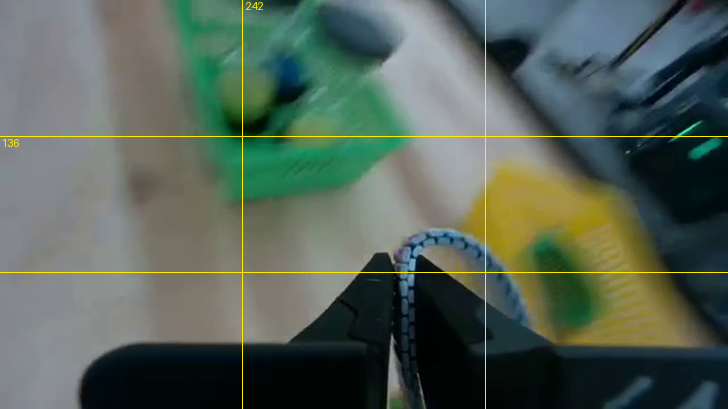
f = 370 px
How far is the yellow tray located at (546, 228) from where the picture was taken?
29.0 cm
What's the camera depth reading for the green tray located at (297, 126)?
23.4 cm
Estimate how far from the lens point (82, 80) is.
22.5 cm
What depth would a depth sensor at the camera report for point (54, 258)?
16.7 cm
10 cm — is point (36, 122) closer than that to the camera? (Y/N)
N
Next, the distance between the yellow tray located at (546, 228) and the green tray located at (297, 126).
20.6 cm
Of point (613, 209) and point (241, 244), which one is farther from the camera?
point (613, 209)
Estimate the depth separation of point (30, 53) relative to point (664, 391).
18.7 cm
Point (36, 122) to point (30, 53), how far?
5.6 cm
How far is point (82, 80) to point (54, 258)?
12.1 cm
